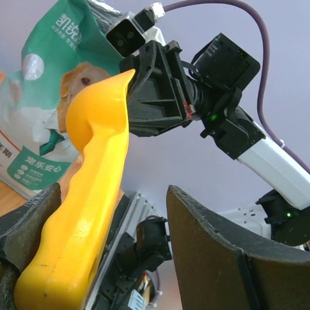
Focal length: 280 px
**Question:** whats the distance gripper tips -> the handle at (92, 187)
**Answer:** Around 0.027 meters, I'd say.

